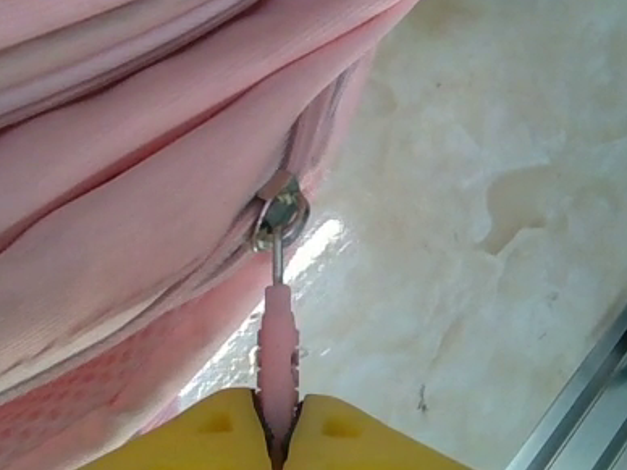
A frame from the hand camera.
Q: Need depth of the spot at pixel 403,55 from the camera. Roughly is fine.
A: 0.22m.
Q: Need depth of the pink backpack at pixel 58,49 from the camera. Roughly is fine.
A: 0.11m.
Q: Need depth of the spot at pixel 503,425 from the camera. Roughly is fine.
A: 0.25m.
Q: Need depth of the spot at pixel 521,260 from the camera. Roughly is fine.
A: 0.25m.
